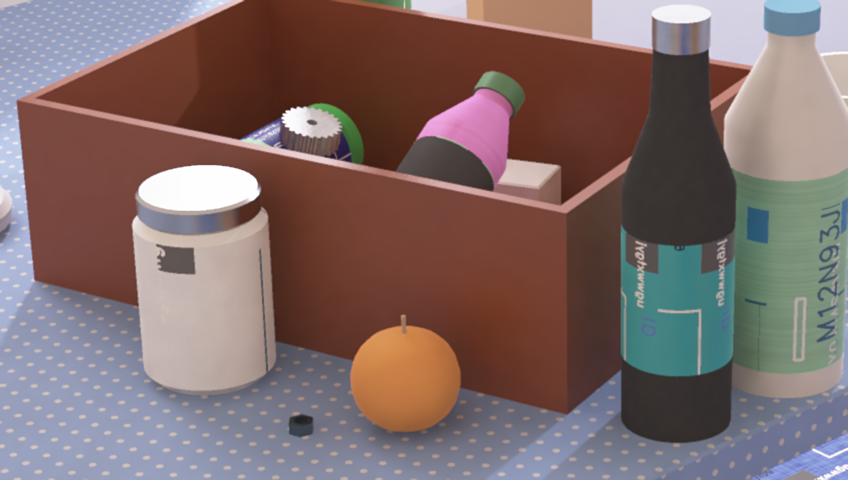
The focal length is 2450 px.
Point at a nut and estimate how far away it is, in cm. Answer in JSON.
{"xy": [301, 425], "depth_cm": 132.9}
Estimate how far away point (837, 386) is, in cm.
136.8
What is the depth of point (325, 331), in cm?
141.9
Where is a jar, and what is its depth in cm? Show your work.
Location: (204, 280)
Opposite edges: (195, 166), (213, 394)
Size in the image = √((213 − 195)² + (394 − 166)²) = 229 px
Physical size ≈ 13.0 cm
Depth = focal length × physical size / size in the image = 2450 × 13.0 / 229 = 139.1 cm
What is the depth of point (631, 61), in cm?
154.3
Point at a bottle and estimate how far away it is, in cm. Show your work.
Location: (678, 247)
Opposite edges: (621, 222), (735, 225)
Size in the image = √((735 − 621)² + (225 − 222)²) = 114 px
Physical size ≈ 5.9 cm
Depth = focal length × physical size / size in the image = 2450 × 5.9 / 114 = 126.8 cm
